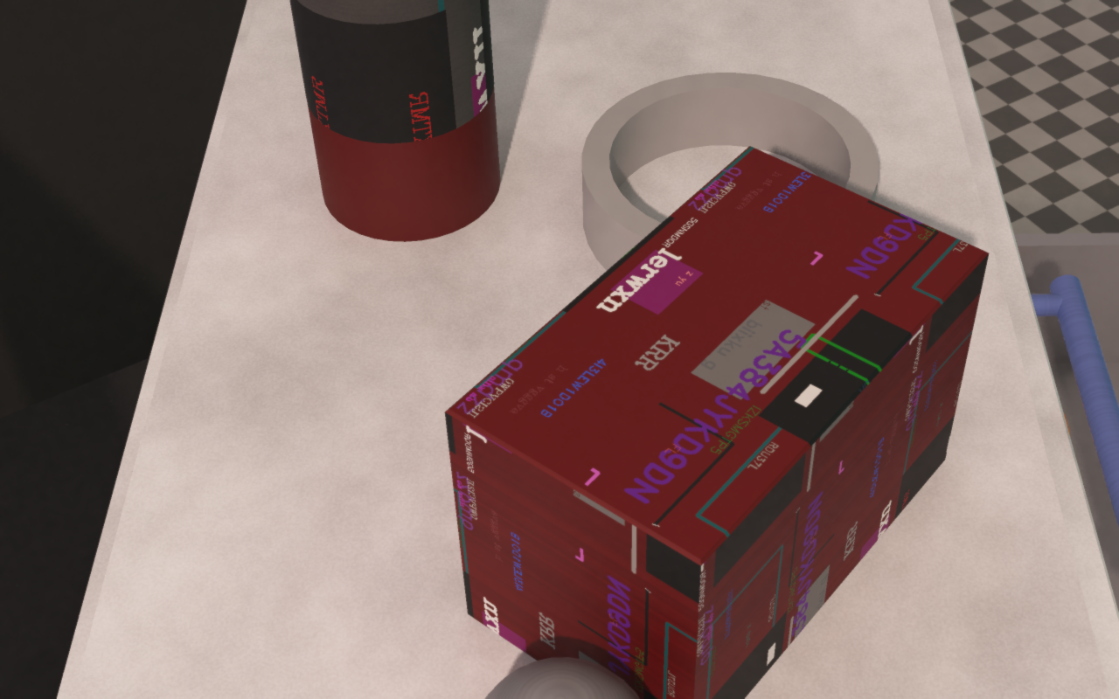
3D distance between the box at (712, 432) and the spot at (1078, 224): 85 inches
3D distance between the spot at (1062, 572) and the spot at (750, 421): 5 inches
3D distance between the spot at (1113, 555) and the spot at (188, 176): 28 inches
3D distance between the spot at (200, 462) and the spot at (1103, 532): 16 inches
camera range to the box at (712, 432): 14 inches
farther from camera (the spot at (1103, 532) vs the spot at (1062, 572)): the spot at (1103, 532)
the spot at (188, 176) observed depth: 45 inches
estimated depth of the spot at (1078, 224): 93 inches
